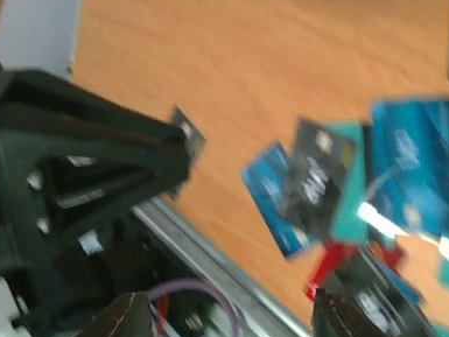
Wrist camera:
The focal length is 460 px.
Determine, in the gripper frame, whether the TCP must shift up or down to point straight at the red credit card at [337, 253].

Down.

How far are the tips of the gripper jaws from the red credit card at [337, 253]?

Roughly 260 mm.

